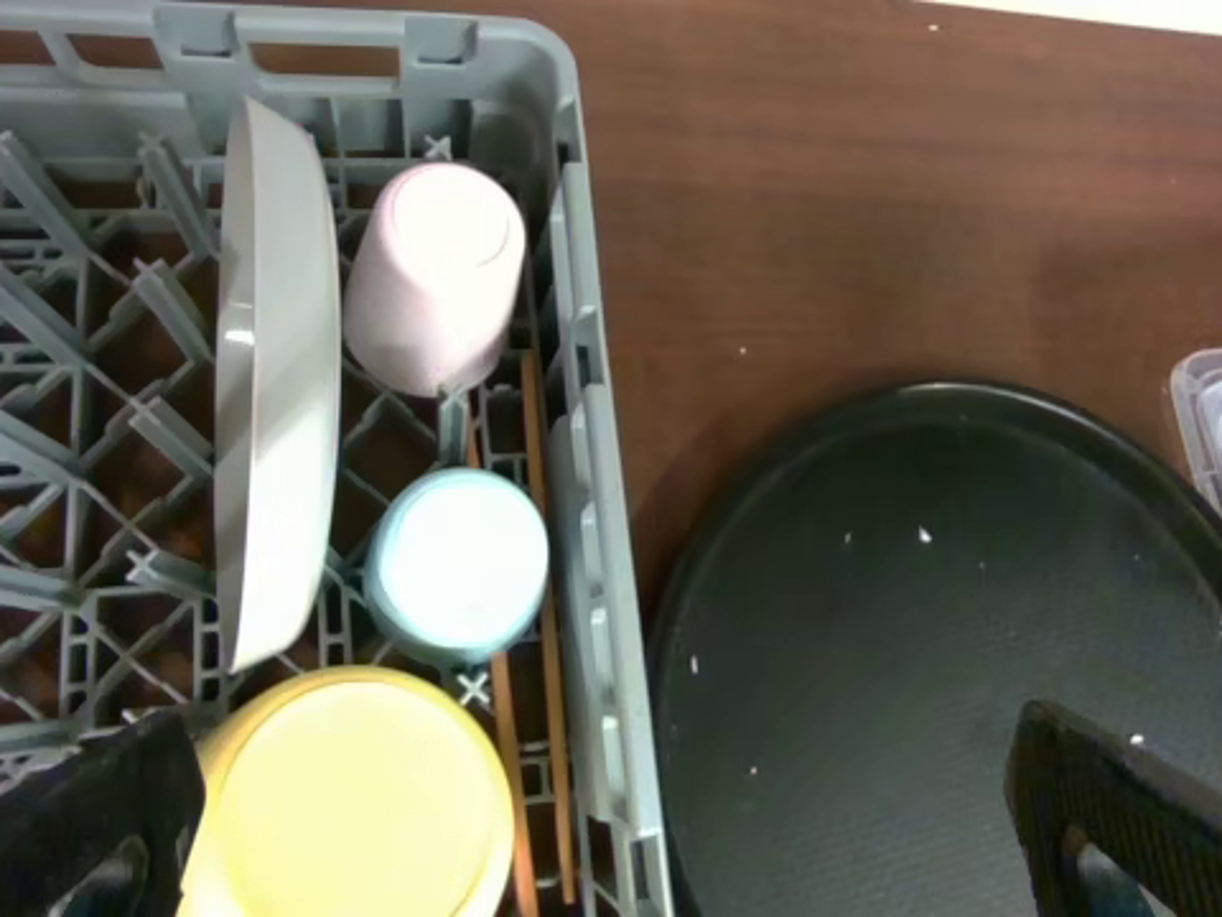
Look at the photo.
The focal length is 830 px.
What's the pink cup at (439, 268)'s width, in inches?
=> 2.5
How far from the camera would you say the pink cup at (439, 268) is, in inches?
=> 12.0
Please give distance of the pink cup at (439, 268) from the rack at (24, 383). Report lengths in inches.
=> 8.0
